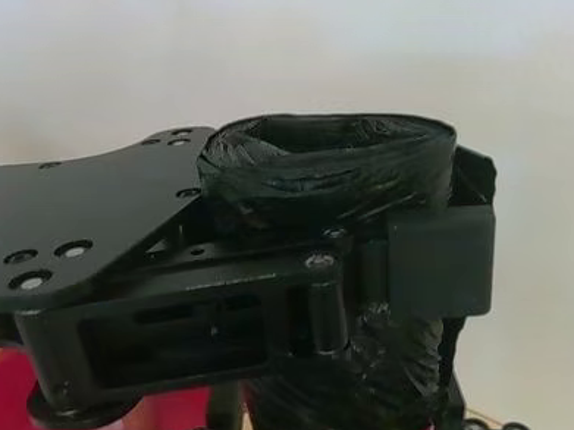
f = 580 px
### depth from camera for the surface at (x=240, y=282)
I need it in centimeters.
8.6 centimeters from the camera.

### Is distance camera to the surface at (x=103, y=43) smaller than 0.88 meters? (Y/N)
Y

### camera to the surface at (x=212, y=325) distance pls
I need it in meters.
Roughly 0.092 meters.

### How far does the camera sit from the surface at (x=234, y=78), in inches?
About 12.5 inches.

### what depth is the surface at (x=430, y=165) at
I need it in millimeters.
It's 97 millimeters away.

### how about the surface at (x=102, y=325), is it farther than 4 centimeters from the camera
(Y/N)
Y

